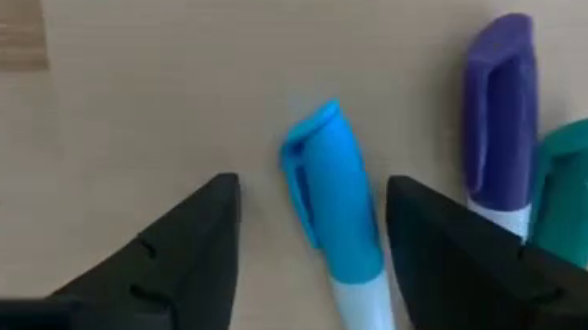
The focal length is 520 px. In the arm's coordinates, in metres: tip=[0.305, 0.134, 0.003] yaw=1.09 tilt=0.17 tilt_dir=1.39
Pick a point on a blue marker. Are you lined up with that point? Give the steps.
Blue marker: at (329, 197)
Spot straight below the gripper: (315, 196)
Error right in the picture: about 0.000 m
Error up in the picture: about 0.004 m
Picture right, in the arm's axes = (cos(yaw), sin(yaw)) = (cos(1.09), sin(1.09)) = (0.462, 0.887)
Picture up, in the arm's axes = (-sin(yaw), cos(yaw)) = (-0.887, 0.462)
Move = error right * picture right + error up * picture up = 0.000 * (0.462, 0.887) + 0.004 * (-0.887, 0.462) = (-0.004, 0.002) m
Goal = tip + move = (0.305, 0.134) + (-0.004, 0.002) = (0.301, 0.136) m
Distance to move = sqrt((-0.004)^2 + 0.002^2) = 0.004 m
Lined up (within 0.02 m)? 0.004 < 0.02, so yes
